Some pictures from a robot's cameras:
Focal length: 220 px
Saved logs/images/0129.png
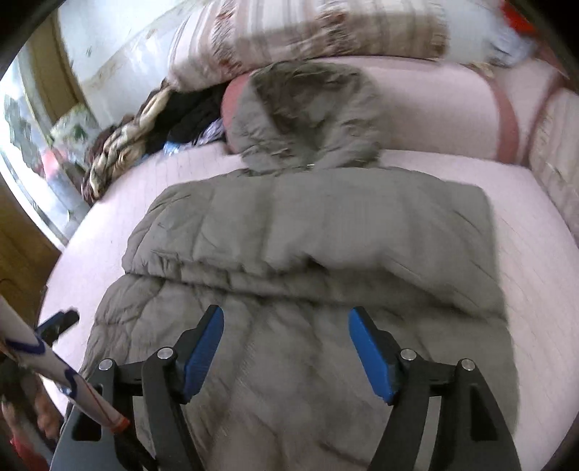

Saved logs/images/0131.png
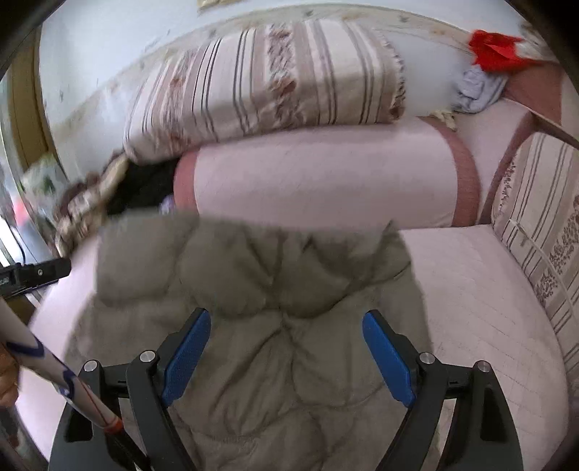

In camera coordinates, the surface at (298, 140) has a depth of 449 mm.
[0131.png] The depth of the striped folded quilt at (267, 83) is 373 mm.
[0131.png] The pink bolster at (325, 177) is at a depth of 436 mm.
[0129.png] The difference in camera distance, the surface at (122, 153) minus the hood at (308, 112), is 200 mm.
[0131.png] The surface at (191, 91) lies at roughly 406 mm from the camera.
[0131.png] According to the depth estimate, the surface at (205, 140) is 487 mm from the camera.
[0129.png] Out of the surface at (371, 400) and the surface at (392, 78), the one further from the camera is the surface at (392, 78).
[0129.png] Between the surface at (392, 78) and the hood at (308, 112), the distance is 213 mm.
